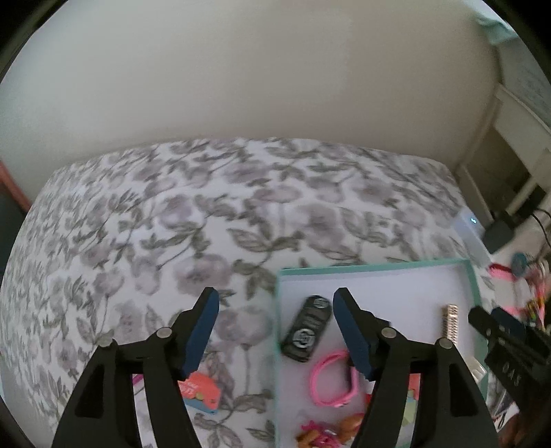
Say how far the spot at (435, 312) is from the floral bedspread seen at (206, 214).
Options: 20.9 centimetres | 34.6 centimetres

34.6 centimetres

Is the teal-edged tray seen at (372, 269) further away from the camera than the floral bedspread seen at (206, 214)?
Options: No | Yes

No

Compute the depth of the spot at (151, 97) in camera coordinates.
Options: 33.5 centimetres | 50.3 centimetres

33.5 centimetres

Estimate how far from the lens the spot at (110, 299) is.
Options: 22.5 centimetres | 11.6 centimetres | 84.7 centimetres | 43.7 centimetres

22.5 centimetres

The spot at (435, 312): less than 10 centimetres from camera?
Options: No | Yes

No

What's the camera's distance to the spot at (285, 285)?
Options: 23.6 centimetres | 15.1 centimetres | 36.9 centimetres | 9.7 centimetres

23.6 centimetres

